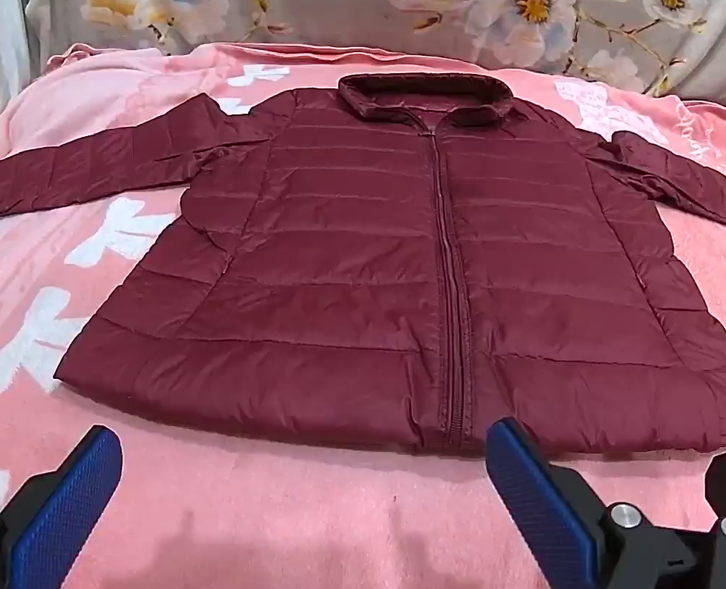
distance from camera to the spot at pixel (617,508): 7.0 cm
the spot at pixel (64,235) or the spot at pixel (415,321) farther away: the spot at pixel (64,235)
true distance the spot at pixel (415,321) to the spot at pixel (99,585): 23.1 cm
distance from camera to the spot at pixel (505,20): 63.1 cm
the spot at pixel (653,218) camera depth: 39.1 cm
